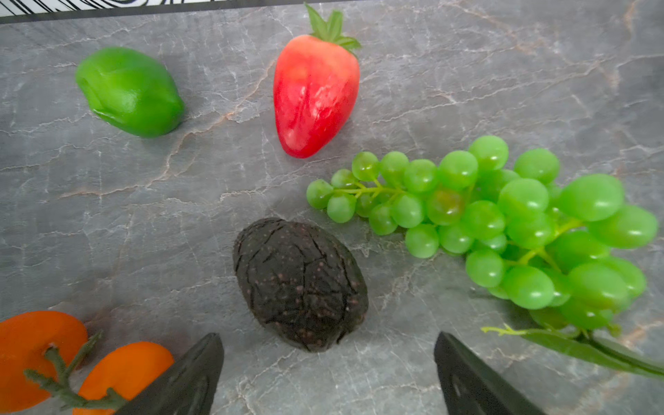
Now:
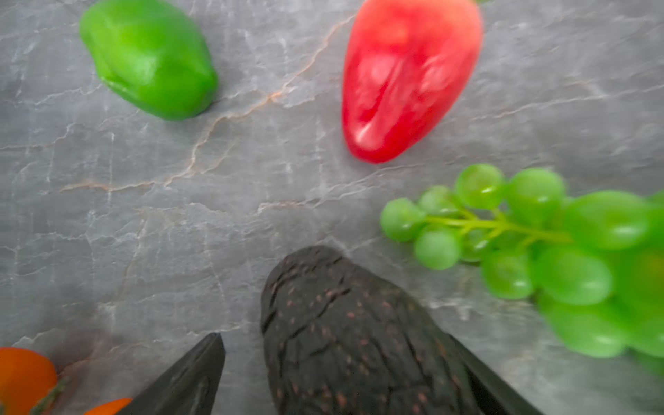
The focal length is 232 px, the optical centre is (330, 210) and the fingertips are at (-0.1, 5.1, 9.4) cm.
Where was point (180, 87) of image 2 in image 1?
[155, 113]
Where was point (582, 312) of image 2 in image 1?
[416, 231]
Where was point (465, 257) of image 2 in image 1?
[361, 214]
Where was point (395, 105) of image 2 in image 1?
[306, 118]
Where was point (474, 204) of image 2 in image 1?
[363, 178]
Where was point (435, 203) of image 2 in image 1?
[340, 180]
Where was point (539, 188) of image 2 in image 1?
[395, 162]
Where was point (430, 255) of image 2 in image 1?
[333, 212]
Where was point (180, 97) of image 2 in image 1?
[156, 120]
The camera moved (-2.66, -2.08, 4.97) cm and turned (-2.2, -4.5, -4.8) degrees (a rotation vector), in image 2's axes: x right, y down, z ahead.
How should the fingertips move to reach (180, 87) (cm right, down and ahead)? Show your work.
In image 1: (155, 113)
Lens distortion: small
Without the rotation = (155, 113) rotated by (2.2, 4.5, 4.8) degrees = (188, 95)
Parallax in x = 188 - 180 = 8 px, too small to triangulate
Depth: about 11.6 cm
Right of the camera: about -7.5 cm
Down from the camera: about -5.8 cm
Offset = (right, down, depth) - fingertips = (-7.5, -5.8, 11.6) - (-0.1, 5.1, 9.4) = (-7.4, -10.9, 2.2) cm
Between the fingers? no
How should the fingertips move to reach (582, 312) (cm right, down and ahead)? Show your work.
In image 1: (416, 231)
Lens distortion: small
Without the rotation = (416, 231) rotated by (2.2, 4.5, 4.8) degrees = (435, 231)
Parallax in x = 435 - 582 = -147 px
Pixels from centre = 435 - 330 = 105 px
Depth = (focal length * move right - pixels from centre * move ahead) / parallax = (232 * (-2.66) - 105 * 4.97) / (-147) = (-617.12 - 521.85) / (-147) = -1138.97 / (-147) = 7.7 cm
Right of the camera: about 8.4 cm
Down from the camera: about 3.2 cm
Offset = (right, down, depth) - fingertips = (8.4, 3.2, 7.7) - (-0.1, 5.1, 9.4) = (8.5, -1.9, -1.7) cm
Between the fingers? no
